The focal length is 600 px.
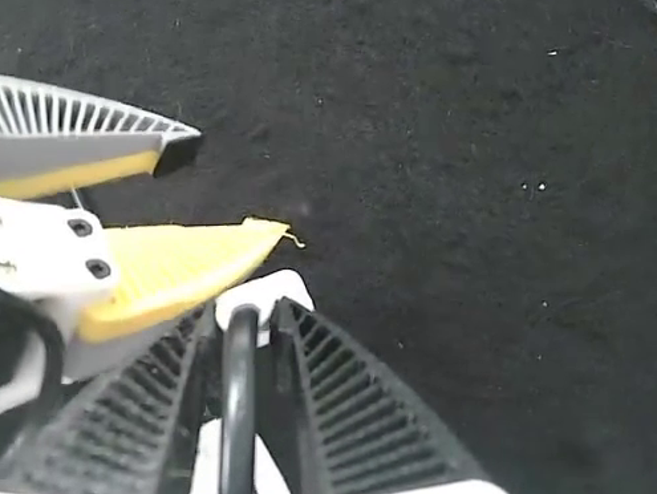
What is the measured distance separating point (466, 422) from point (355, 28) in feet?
0.53

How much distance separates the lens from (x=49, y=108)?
0.16 m

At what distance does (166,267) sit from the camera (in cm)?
13.7

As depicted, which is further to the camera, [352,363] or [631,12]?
[631,12]

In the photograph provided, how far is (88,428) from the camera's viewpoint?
0.284ft

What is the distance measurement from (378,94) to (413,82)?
1.5 cm

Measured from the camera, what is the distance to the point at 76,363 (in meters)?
0.13

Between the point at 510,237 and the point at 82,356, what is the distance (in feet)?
0.53

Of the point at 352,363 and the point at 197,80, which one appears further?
the point at 197,80

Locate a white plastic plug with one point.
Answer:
(264, 284)

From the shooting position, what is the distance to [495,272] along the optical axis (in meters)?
0.23

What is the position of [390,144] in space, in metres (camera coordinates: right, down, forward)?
(0.025, -0.041, 0.240)

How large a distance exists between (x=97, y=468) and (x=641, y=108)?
0.25 meters

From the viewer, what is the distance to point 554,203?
238 mm

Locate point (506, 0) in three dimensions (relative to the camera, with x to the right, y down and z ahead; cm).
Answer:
(7.6, -10.6, 26.4)

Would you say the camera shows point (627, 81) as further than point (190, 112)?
Yes

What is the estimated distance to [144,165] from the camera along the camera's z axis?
7.03 inches

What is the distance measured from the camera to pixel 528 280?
0.23 meters
